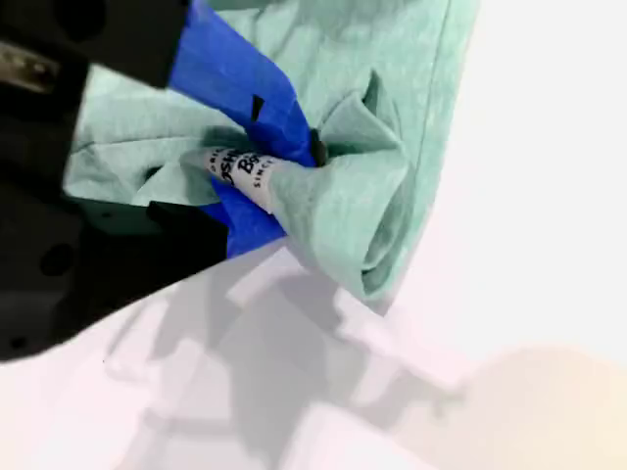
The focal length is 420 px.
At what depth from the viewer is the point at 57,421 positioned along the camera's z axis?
0.627 feet

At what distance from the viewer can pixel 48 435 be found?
0.629ft

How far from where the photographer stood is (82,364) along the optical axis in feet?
0.625

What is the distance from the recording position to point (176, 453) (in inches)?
6.51

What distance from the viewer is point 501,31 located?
0.453ft

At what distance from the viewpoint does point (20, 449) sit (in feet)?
0.643

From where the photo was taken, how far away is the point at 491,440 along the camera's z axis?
0.124 meters

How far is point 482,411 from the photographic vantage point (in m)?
0.126

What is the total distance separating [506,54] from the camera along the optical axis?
13.7 cm
